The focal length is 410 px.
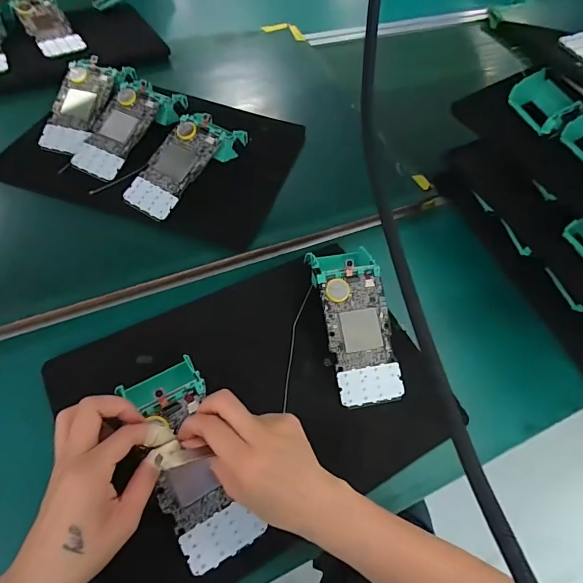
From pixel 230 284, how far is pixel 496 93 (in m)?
0.378

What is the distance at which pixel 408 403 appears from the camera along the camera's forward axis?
15.92 inches

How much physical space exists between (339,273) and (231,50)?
0.564 m

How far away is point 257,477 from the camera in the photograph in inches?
11.38

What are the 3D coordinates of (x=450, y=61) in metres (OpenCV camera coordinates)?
(0.355, -0.511, 0.905)

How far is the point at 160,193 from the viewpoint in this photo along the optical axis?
49.8 cm

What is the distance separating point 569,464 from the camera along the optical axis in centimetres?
131.4

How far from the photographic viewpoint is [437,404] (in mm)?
407

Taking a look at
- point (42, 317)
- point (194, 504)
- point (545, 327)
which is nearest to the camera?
point (194, 504)

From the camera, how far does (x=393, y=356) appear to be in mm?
416

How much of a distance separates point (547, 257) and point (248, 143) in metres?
0.413

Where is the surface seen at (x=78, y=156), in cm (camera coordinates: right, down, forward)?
(-27.4, -17.3, 52.3)

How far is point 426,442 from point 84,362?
353 mm

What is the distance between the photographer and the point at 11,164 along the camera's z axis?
1.773 ft

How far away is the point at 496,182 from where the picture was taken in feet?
1.667

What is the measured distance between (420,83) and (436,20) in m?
0.142

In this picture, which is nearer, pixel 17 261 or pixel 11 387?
pixel 11 387

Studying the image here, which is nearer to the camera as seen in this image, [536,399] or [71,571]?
[71,571]

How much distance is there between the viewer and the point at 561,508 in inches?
51.19

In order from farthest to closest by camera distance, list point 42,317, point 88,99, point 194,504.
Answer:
point 88,99 > point 42,317 > point 194,504

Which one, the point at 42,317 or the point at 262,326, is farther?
the point at 262,326

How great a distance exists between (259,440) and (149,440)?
8.6 cm

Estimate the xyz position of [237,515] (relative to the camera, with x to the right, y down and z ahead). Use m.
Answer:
(-0.044, 0.183, 0.331)
